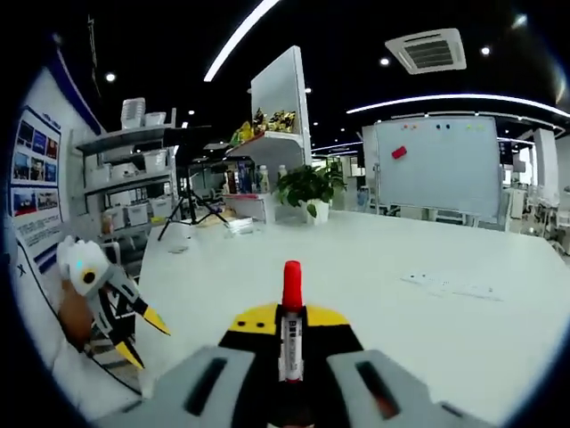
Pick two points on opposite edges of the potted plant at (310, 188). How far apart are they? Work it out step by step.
Actual size ≈ 24.7 cm
Edge pixels: (298, 206), (326, 167)
Size in pixels = √((326 − 298)² + (206 − 167)²) = 48 px
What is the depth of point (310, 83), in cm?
290.5
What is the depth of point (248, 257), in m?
0.618
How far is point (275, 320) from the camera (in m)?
0.081
